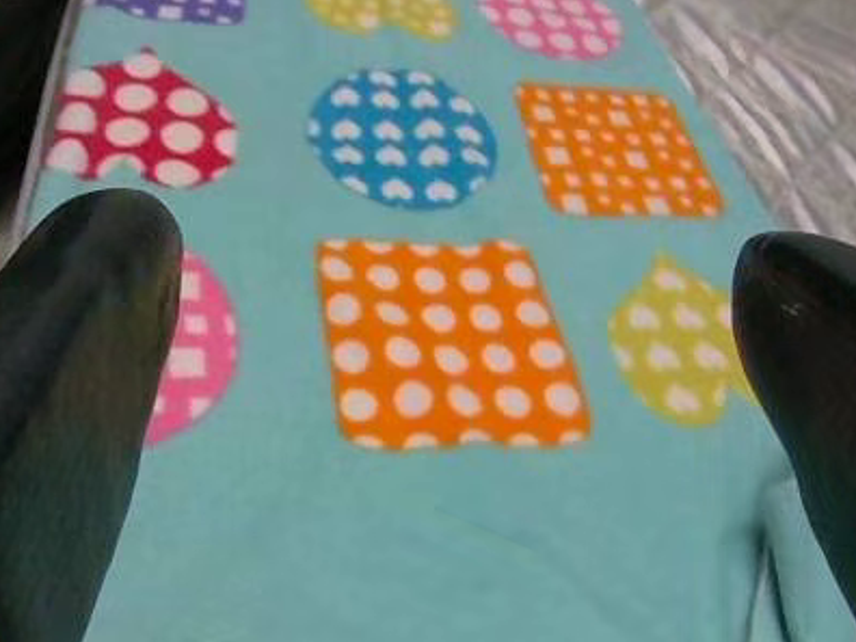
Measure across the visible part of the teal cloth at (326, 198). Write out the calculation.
Physical size ≈ 48.2 cm
Edges: (33, 198), (757, 198)
Size in the image = 757 - 33 = 724 px
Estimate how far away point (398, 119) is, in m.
0.611
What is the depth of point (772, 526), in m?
0.418
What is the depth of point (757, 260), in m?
0.097
